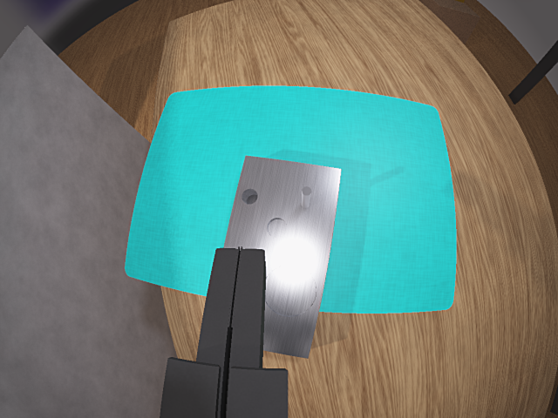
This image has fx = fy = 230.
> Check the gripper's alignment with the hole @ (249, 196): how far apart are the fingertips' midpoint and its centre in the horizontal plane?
7.1 cm.
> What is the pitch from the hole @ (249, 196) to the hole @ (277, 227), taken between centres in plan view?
4.6 cm.
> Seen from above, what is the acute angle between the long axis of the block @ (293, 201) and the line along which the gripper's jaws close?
80 degrees.
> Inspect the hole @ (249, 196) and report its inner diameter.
1.8 cm.
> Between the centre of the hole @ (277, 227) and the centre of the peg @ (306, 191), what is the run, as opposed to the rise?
3.8 cm.
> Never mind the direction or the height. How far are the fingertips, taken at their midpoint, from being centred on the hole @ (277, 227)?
3.5 cm.
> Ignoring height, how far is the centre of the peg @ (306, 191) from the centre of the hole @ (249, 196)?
6.0 cm.
